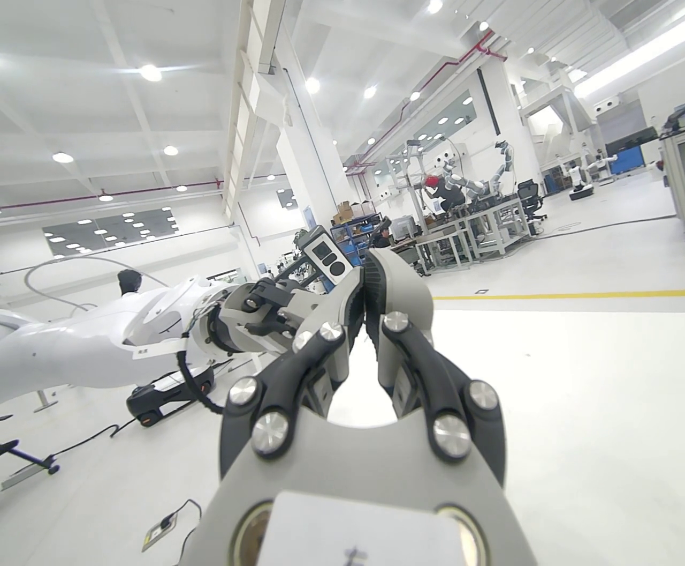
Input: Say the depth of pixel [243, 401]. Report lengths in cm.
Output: 6.4 centimetres
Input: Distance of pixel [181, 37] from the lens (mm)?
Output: 4099 millimetres
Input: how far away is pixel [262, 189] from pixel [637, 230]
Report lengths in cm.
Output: 815.8 centimetres
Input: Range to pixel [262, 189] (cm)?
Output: 745.4 centimetres
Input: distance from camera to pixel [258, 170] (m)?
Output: 7.187 metres
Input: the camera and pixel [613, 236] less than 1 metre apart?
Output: no
